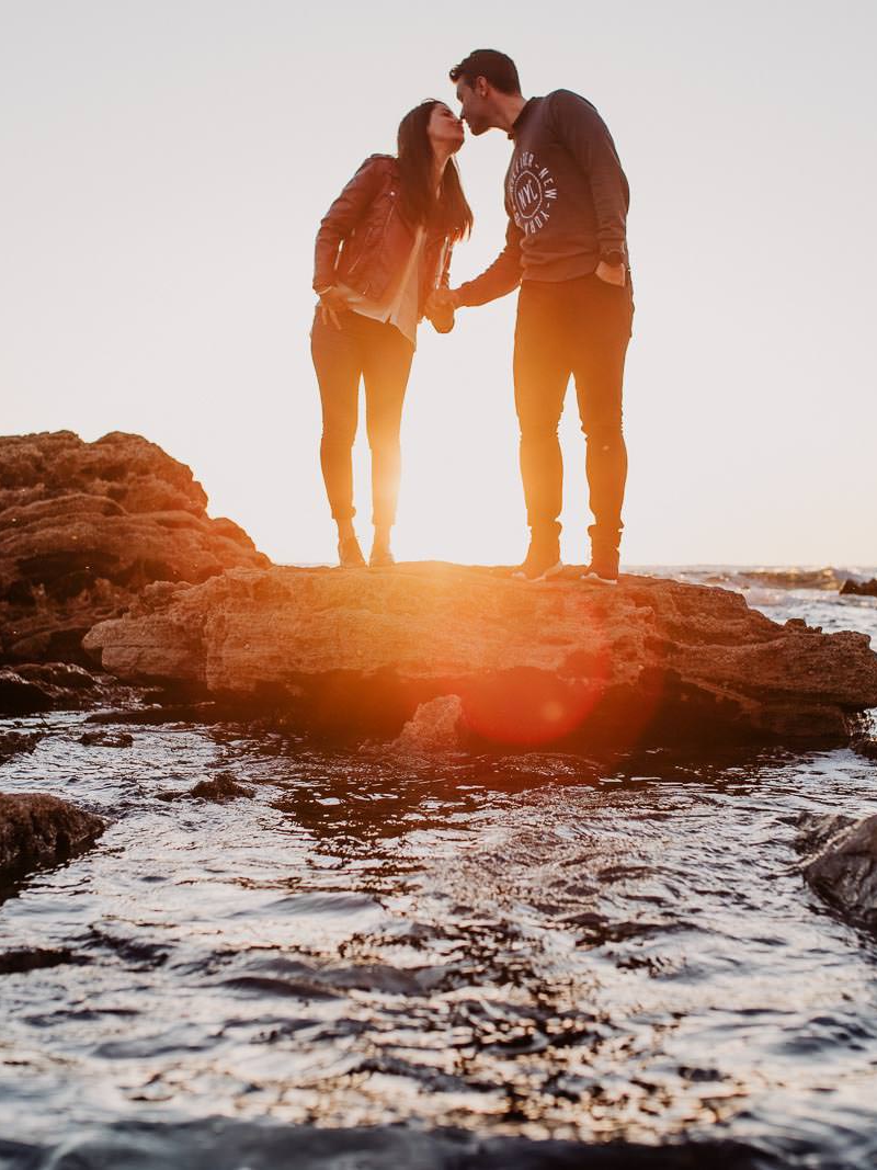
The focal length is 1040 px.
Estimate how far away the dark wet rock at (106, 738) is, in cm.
710.2
